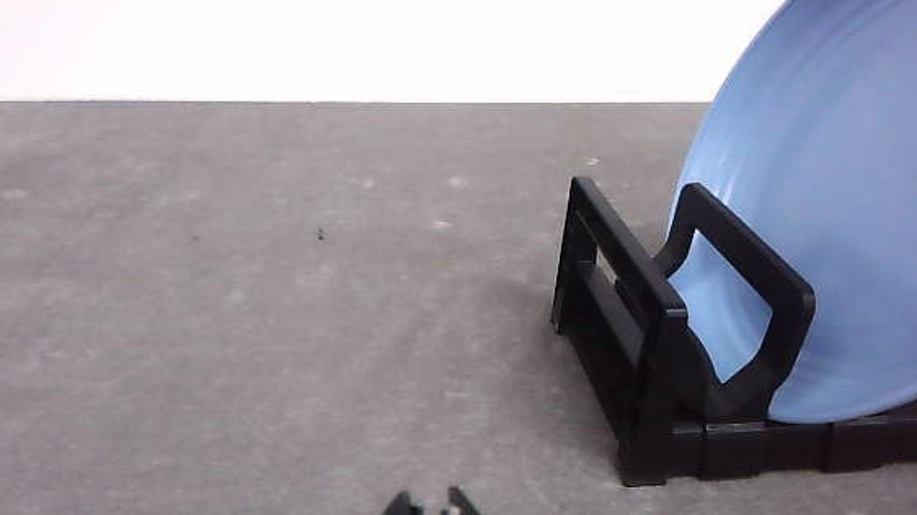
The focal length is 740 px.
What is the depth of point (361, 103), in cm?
69.0
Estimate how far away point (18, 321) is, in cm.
37.5
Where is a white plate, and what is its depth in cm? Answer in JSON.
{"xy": [811, 144], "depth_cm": 33.5}
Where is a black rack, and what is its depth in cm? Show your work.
Pixel: (686, 424)
Endpoints: (730, 213), (749, 475)
Apparent span = sqrt((749 - 730)^2 + (475 - 213)^2) = 263 px
Physical span: about 10.5 cm
Depth = focal length * physical span / apparent span = 740 * 10.5 / 263 = 29.5 cm
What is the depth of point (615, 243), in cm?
29.5
